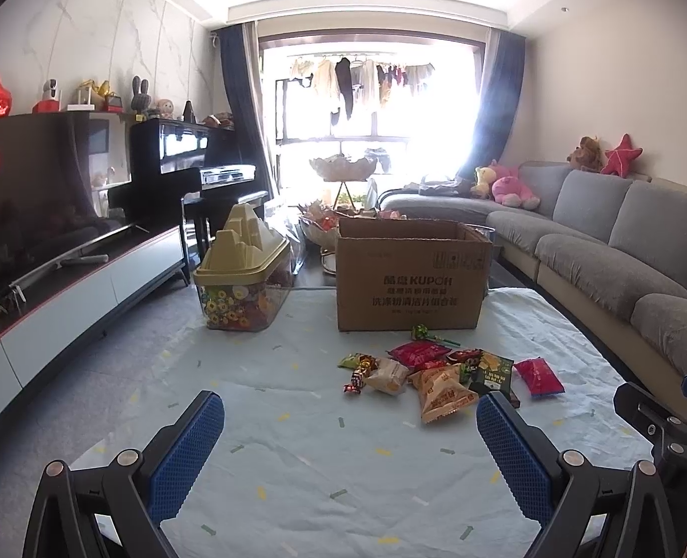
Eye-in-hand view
Judging by depth only, is the point at 136,192 nearer to the viewer than the point at 88,248? Return a boolean. false
The point at 548,152 and the point at 242,220: which one is nearer to the camera? the point at 242,220
The point at 596,214 — depth? Answer in cm. Round it. Spell it out. one hundred forty-two centimetres
Is the point at 159,172 at less than 100 centimetres from the camera? Return a boolean. false
camera to the point at 458,519 distance pls
Answer in cm. Round it. Spell it out. eighteen centimetres
need distance the point at 548,152 to the point at 136,192
Answer in cm. Round it. Spell it out. three hundred thirty-seven centimetres
Tell me how far it is between the point at 458,519 and the point at 159,172. Answer in cm. Round it. Spell it out. two hundred three centimetres
